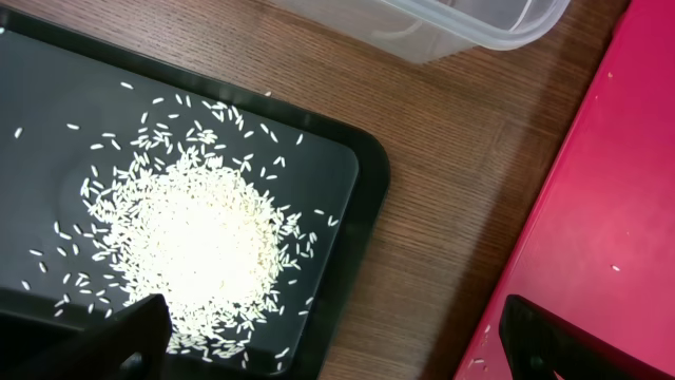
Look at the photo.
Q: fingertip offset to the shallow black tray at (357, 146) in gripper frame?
Right by 1.2 cm, up by 0.4 cm, forward by 13.1 cm.
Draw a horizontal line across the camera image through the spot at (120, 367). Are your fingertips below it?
No.
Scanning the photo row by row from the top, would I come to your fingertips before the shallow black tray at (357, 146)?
No.
